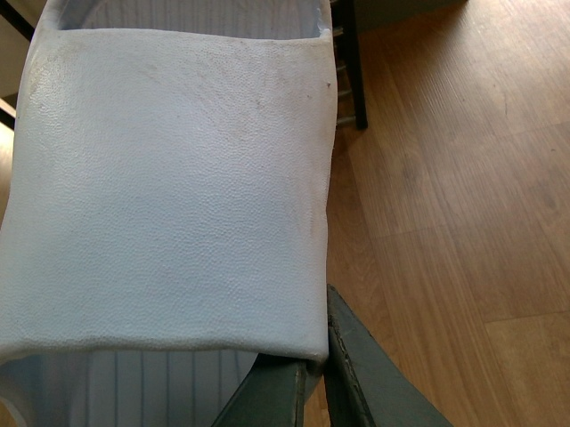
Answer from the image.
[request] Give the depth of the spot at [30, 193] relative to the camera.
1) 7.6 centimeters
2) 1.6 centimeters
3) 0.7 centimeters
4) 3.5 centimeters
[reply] 1
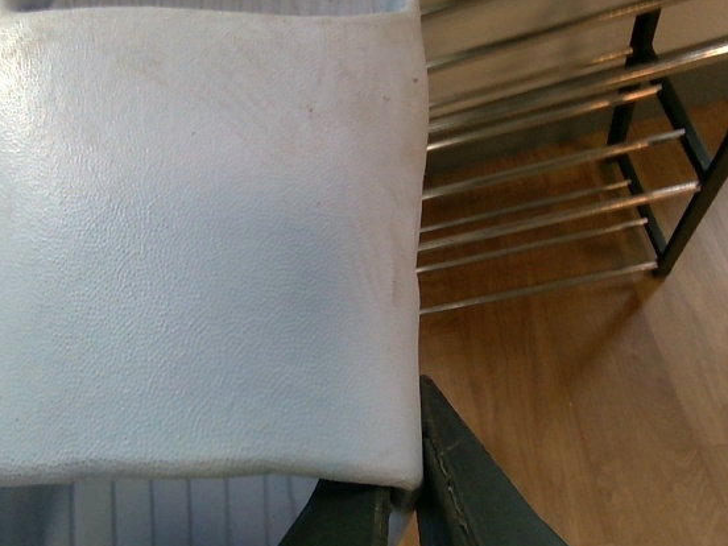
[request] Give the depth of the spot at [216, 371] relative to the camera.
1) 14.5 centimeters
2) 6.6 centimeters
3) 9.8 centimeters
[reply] 2
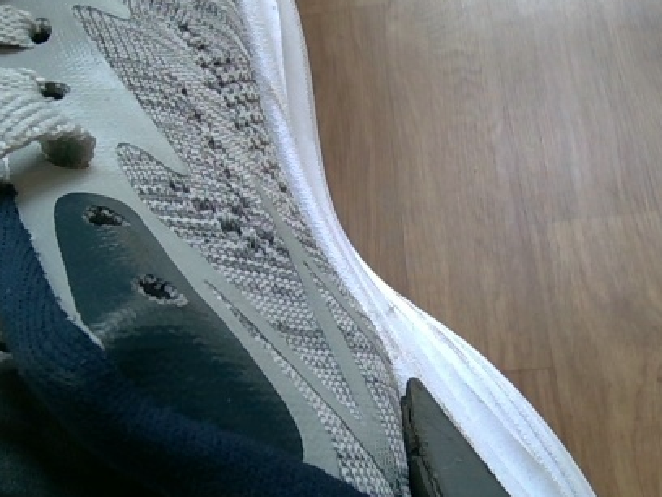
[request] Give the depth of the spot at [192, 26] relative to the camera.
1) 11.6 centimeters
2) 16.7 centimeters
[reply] 1
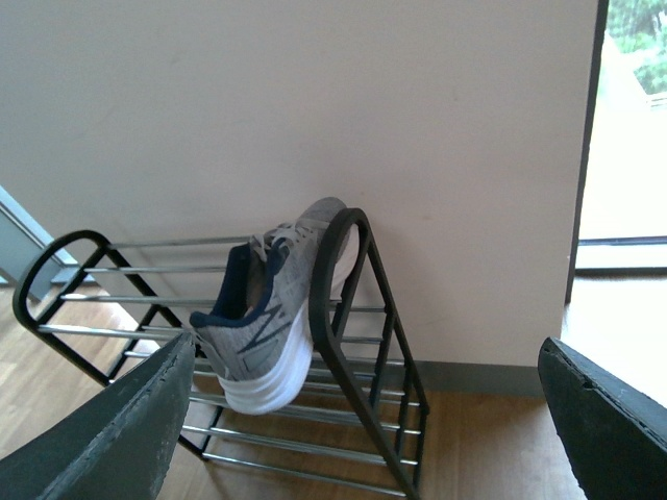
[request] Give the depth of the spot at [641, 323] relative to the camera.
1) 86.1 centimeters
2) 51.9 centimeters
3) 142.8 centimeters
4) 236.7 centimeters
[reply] 1
